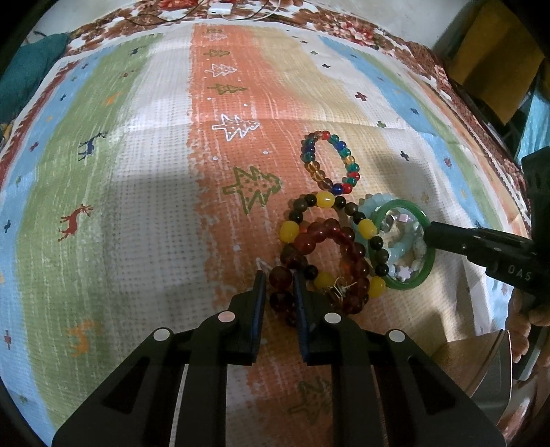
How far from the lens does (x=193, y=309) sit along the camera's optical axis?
105mm

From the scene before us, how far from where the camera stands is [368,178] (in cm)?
18.3

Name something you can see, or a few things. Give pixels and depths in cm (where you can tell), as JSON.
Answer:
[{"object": "multicolour bead bracelet", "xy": [309, 151]}, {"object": "dark red bead bracelet", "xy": [329, 237]}, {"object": "striped cloth", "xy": [137, 206], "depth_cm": 12.1}, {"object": "black-and-yellow bead bracelet", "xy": [325, 200]}]

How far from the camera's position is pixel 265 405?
8.9 cm

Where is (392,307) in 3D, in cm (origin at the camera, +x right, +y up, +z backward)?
(8.6, -6.1, -13.5)

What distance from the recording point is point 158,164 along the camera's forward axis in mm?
137

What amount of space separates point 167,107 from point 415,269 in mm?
273

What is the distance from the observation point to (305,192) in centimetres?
15.8

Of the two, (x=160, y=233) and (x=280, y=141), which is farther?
(x=280, y=141)

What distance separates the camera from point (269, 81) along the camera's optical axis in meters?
0.219

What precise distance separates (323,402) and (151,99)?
30.3 cm

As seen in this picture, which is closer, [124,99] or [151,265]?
[151,265]

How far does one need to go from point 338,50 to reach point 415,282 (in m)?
0.519

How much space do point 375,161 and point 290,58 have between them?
236 mm

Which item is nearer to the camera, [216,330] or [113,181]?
[216,330]

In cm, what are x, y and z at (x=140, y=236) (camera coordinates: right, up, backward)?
(-8.8, -0.6, -11.3)

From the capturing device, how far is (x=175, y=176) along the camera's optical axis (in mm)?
137

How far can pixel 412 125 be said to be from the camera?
26.7cm
